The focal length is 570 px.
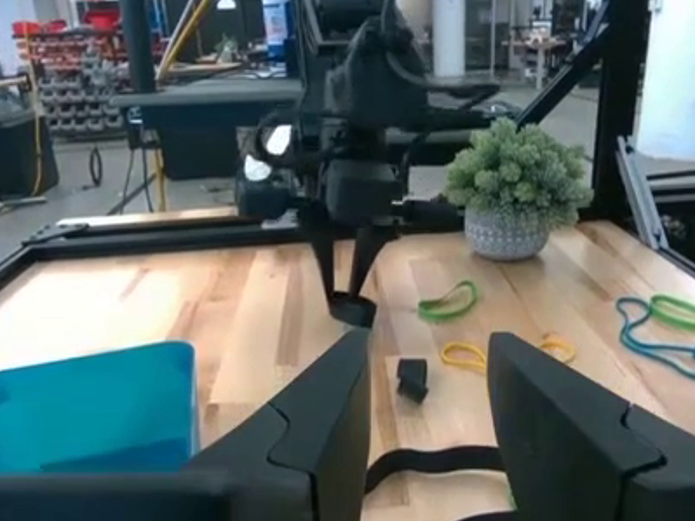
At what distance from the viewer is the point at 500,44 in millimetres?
3724

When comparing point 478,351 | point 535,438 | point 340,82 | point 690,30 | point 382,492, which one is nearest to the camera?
point 535,438

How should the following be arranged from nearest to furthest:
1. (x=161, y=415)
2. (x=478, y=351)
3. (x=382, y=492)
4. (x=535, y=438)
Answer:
(x=535, y=438), (x=382, y=492), (x=161, y=415), (x=478, y=351)

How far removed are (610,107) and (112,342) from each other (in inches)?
23.21

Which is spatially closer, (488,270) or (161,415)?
(161,415)

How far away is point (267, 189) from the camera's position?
46.7 cm

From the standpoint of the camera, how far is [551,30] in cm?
364.9

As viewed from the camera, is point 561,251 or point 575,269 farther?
point 561,251

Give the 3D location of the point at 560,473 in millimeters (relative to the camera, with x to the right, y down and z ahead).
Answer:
(28, 28, 73)

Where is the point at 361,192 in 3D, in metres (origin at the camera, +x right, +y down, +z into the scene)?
(0.011, -0.050, 0.420)

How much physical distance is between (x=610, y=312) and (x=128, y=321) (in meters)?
0.445

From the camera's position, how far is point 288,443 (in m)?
0.065

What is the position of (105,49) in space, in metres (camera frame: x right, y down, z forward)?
(-1.720, -1.503, 4.096)

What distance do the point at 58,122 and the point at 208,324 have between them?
14.219ft

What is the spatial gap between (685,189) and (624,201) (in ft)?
0.413

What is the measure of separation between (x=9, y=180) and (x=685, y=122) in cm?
434.8

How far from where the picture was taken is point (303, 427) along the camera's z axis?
6.9cm

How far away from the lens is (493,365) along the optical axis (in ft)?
0.329

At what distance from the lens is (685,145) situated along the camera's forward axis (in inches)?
124.92

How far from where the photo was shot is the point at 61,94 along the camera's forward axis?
417.1cm

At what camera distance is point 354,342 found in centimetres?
10.2

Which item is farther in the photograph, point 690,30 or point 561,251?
point 690,30
